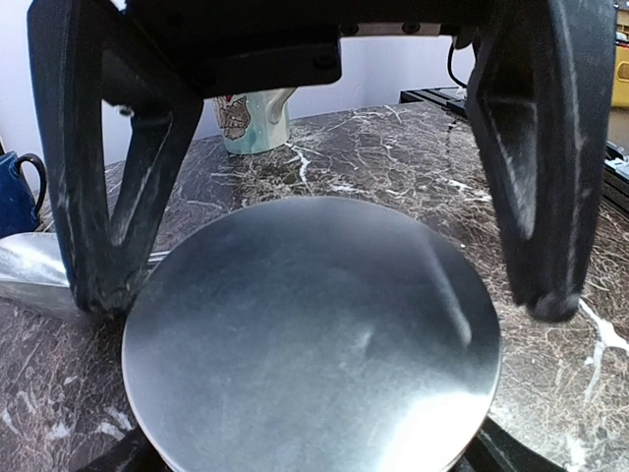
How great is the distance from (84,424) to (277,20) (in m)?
0.175

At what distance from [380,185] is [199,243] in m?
0.193

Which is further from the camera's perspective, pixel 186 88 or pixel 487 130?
pixel 186 88

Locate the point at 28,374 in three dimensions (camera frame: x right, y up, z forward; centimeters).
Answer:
(-15.6, -7.7, 13.3)

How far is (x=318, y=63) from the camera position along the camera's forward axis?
9.2 centimetres

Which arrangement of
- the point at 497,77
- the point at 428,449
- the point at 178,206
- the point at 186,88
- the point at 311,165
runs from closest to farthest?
1. the point at 428,449
2. the point at 497,77
3. the point at 186,88
4. the point at 178,206
5. the point at 311,165

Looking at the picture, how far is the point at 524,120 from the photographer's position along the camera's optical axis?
72 millimetres

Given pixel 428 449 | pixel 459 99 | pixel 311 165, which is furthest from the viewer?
pixel 459 99

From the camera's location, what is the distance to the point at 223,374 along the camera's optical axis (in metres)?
0.060

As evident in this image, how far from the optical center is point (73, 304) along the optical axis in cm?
13.6

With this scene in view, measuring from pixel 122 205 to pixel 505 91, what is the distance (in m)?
0.103

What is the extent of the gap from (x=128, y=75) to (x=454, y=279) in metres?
0.095

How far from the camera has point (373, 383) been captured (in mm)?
58

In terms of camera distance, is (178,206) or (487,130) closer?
(487,130)

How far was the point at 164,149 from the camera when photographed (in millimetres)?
87

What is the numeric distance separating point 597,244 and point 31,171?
2.457ft

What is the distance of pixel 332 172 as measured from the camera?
0.920 feet

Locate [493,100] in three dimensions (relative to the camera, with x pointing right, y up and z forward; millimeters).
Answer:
(49, 36, 75)

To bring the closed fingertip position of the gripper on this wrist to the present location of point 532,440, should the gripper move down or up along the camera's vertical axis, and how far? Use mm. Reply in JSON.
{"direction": "down", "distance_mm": 22}

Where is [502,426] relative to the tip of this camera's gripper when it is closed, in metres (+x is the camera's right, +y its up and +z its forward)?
(0.071, -0.017, 0.007)

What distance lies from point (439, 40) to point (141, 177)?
582 mm

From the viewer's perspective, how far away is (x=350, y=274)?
0.075m

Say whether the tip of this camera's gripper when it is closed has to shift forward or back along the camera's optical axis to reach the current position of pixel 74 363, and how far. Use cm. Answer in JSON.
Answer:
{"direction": "forward", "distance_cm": 4.9}

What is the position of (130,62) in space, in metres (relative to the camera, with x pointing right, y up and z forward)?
(-0.044, 0.043, 0.068)

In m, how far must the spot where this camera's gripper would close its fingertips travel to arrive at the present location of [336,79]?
0.105

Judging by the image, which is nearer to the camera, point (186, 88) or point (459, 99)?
point (186, 88)

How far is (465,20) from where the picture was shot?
0.255 ft
